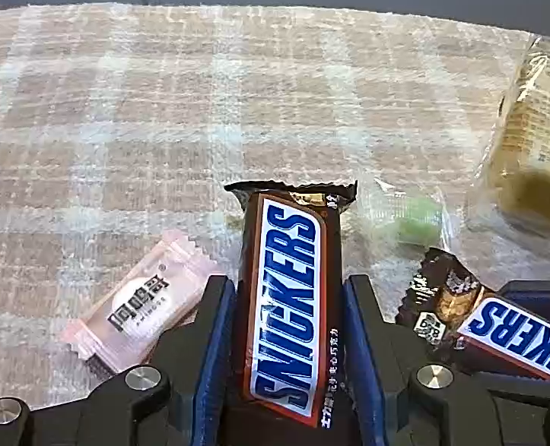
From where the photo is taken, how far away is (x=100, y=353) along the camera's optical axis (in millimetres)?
118

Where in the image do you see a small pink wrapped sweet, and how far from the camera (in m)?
(138, 311), 0.125 m

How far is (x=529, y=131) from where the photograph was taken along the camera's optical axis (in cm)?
14.6

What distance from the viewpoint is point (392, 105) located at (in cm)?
18.7

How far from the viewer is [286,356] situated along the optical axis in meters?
0.107

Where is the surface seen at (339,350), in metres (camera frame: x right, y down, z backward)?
(0.015, 0.031, -0.110)

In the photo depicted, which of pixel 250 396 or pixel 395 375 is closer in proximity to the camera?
pixel 395 375

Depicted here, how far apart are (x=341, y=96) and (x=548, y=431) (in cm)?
15.1

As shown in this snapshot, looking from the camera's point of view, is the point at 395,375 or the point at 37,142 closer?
the point at 395,375

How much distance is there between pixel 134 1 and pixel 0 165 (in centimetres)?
54.6

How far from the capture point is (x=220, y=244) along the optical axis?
0.143 m

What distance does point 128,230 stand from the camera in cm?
14.2

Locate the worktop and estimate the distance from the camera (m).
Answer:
(144, 105), 0.170 m

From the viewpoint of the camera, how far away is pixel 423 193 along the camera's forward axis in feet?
0.537

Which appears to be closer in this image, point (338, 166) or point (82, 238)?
point (82, 238)

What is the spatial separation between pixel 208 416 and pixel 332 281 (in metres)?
0.051

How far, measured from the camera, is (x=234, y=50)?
19.4 centimetres

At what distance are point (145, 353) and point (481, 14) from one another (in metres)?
0.744

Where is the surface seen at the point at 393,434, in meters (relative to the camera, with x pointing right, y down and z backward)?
(0.020, 0.037, -0.072)
